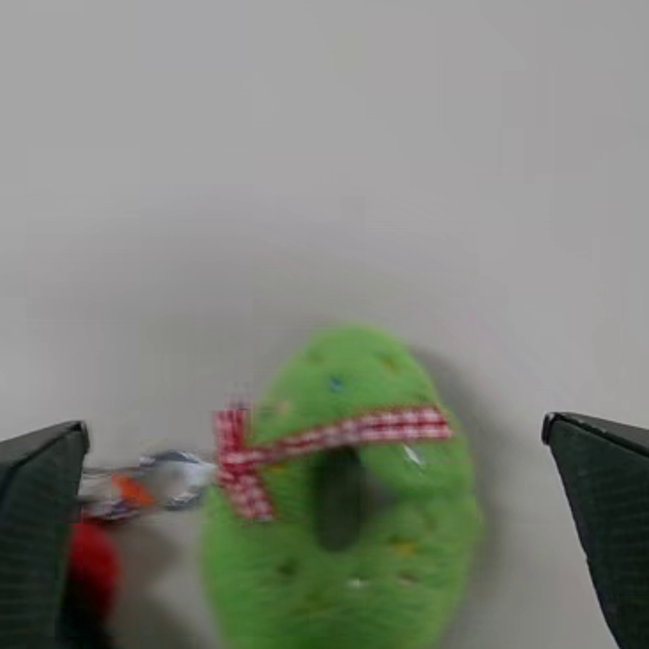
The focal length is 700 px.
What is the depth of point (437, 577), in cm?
13.6
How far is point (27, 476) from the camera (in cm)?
7.9
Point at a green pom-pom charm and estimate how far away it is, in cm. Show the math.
Position in the image: (352, 557)
Opposite edges: (201, 527), (474, 483)
Apparent span = √((474 - 201)² + (527 - 483)²) = 277 px
Physical span ≈ 5.9 cm
Distance = focal length · physical span / apparent span = 700 · 5.9 / 277 = 14.9 cm
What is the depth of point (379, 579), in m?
0.14
